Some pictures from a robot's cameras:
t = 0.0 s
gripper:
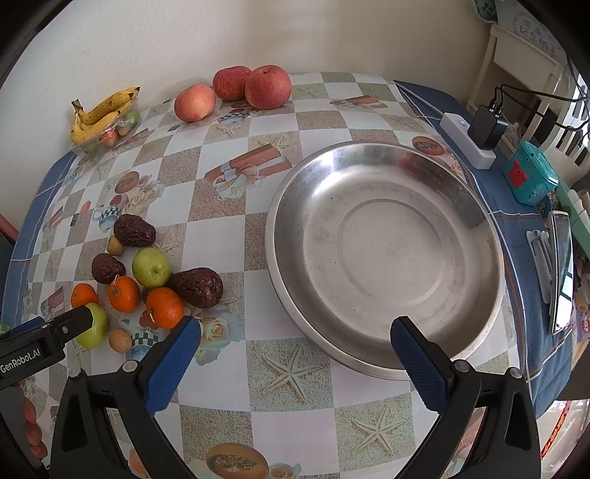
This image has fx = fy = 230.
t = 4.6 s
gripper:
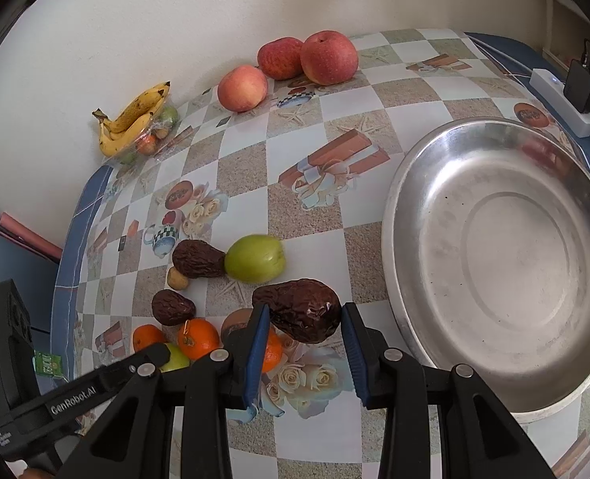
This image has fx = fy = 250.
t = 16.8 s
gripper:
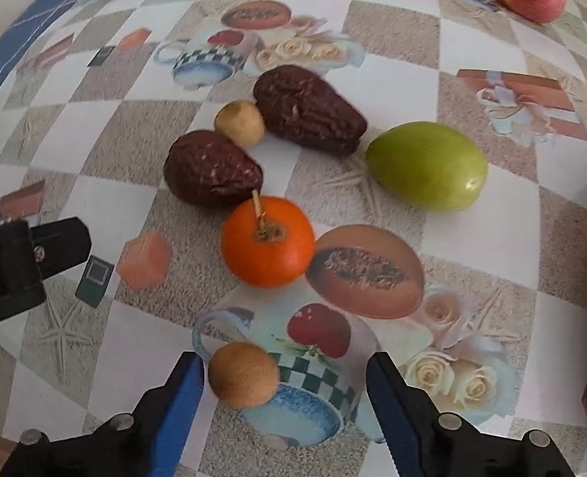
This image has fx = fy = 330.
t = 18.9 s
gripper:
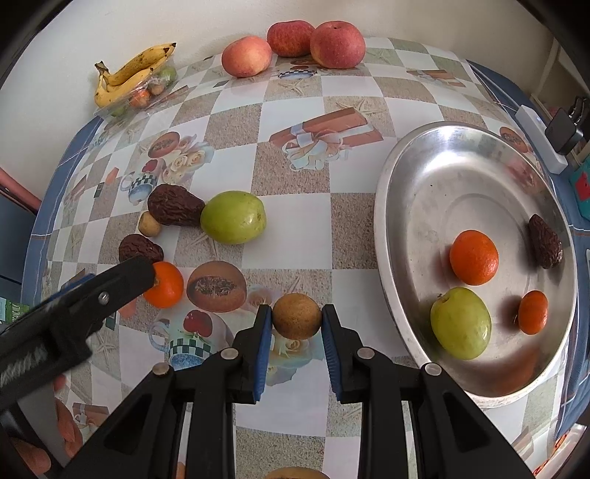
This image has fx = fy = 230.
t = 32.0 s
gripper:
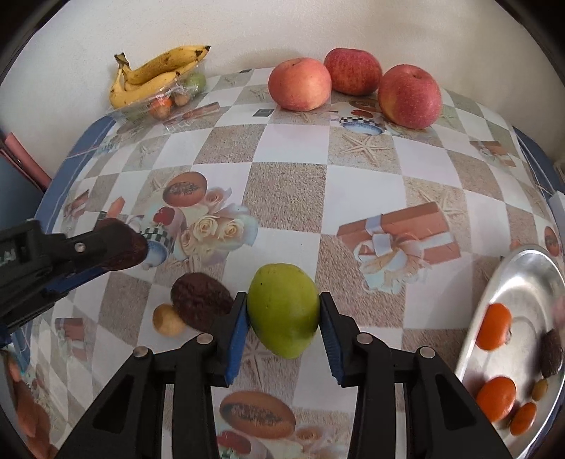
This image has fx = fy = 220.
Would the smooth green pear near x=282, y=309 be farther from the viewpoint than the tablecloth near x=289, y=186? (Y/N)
N
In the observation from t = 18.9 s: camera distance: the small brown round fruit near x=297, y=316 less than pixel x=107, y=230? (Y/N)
Y
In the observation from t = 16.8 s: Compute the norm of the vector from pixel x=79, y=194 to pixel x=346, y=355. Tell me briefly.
Straight line: 6.9 in.
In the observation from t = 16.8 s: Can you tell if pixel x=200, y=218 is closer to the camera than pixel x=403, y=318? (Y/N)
N
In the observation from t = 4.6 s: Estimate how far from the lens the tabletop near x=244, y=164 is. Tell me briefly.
Looks like 10.2 in.
